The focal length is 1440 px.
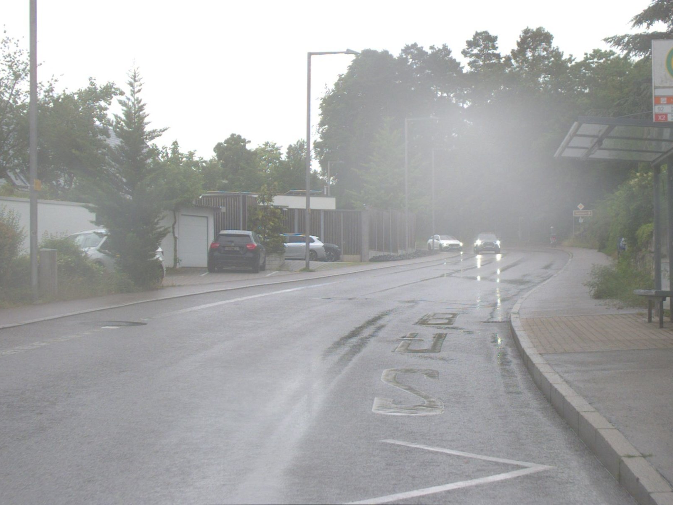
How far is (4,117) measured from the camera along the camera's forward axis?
44264mm

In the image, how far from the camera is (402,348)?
60.5 ft

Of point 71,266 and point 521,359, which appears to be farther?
point 71,266

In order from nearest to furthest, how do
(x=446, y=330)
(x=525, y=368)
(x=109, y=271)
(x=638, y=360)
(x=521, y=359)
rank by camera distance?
1. (x=638, y=360)
2. (x=525, y=368)
3. (x=521, y=359)
4. (x=446, y=330)
5. (x=109, y=271)

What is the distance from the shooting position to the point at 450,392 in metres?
13.5

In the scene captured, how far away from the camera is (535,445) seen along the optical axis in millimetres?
10385

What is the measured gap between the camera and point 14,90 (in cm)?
4464

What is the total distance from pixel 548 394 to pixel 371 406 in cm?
202

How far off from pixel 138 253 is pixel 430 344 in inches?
645

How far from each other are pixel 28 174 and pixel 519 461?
3702 centimetres

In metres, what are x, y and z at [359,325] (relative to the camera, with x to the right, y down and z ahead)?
(0.36, 1.16, 23.07)

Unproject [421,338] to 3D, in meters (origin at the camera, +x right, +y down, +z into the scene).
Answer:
(1.22, 1.22, 20.57)

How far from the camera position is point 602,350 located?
1586 cm

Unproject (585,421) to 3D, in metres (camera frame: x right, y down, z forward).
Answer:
(1.88, 1.27, 10.91)

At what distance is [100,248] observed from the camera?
31.6 m

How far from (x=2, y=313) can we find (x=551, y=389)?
12.5 metres

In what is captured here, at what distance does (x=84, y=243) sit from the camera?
102ft

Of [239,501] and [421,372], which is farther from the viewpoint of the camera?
[421,372]

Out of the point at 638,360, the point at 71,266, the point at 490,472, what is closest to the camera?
the point at 490,472

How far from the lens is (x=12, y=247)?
27.0 m

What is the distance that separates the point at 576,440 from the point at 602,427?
55 cm

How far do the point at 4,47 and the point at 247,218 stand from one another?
19610 mm

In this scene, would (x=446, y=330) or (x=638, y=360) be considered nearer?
(x=638, y=360)
